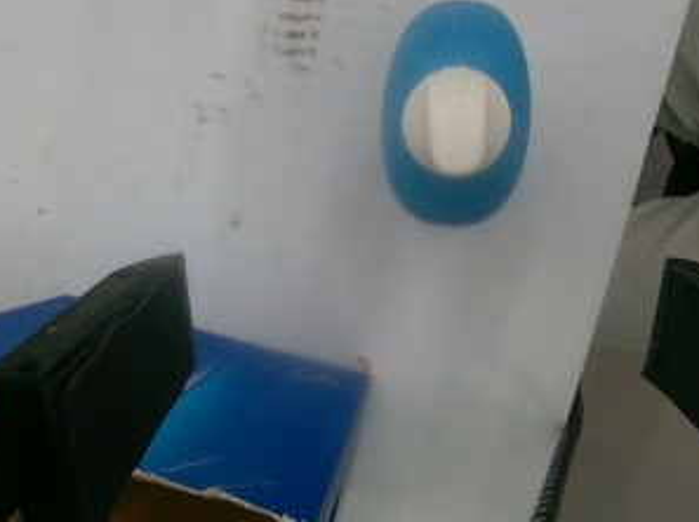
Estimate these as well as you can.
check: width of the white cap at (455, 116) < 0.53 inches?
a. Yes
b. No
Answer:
b
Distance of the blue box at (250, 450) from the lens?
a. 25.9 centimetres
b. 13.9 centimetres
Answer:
a
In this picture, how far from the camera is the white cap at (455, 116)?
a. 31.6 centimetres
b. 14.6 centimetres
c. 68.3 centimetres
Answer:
b
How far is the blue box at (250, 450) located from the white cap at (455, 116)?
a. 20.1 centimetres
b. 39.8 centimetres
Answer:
a
